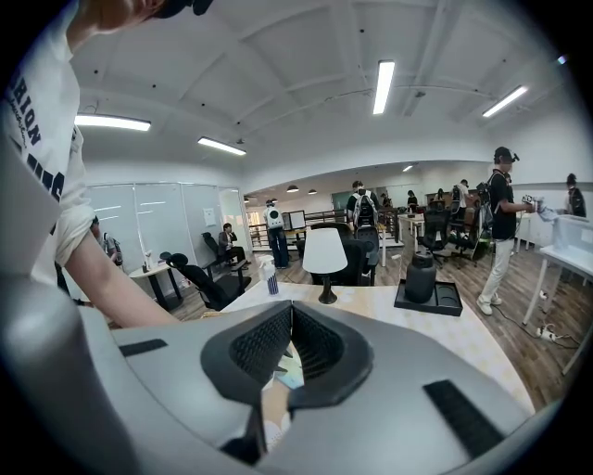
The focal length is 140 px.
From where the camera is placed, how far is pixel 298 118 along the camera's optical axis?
3.071 metres

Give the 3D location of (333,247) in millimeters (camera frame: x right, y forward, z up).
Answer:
(169, 597, -56)

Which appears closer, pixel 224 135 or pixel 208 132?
pixel 208 132

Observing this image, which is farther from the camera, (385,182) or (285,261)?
(385,182)

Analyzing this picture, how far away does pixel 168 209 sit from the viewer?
250.7cm

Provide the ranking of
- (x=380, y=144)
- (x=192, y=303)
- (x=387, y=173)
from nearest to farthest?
1. (x=192, y=303)
2. (x=380, y=144)
3. (x=387, y=173)

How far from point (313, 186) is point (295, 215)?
2.109 metres

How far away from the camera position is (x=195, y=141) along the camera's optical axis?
9.510ft

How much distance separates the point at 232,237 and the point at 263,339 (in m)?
4.170

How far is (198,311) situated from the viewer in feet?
5.938

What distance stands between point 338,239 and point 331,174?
11.327ft

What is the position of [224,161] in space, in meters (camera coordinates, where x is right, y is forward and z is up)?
(-2.205, 3.898, 2.299)

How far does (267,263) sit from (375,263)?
89.6 centimetres

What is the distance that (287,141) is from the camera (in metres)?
3.575

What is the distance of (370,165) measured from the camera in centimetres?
297.0

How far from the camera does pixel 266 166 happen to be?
4.038 meters

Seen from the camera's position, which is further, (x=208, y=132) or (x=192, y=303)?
(x=208, y=132)

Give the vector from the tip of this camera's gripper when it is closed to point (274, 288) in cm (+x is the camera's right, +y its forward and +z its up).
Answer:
(-10.7, 67.5, -26.5)

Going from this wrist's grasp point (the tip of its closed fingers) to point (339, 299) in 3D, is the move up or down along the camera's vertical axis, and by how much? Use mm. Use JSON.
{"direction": "down", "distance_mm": 282}

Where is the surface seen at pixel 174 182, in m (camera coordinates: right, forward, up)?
(-2.833, 2.615, 1.234)

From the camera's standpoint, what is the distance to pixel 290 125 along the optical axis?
11.063 feet

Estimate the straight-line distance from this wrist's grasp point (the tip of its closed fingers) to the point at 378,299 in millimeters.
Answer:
695

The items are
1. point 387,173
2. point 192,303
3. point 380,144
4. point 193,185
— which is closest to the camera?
point 192,303

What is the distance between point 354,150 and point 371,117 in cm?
100.6

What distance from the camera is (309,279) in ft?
8.116

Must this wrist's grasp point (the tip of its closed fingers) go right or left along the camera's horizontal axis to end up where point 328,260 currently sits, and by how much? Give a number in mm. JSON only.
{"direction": "right", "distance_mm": 154}

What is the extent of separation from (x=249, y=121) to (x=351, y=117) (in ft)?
8.509
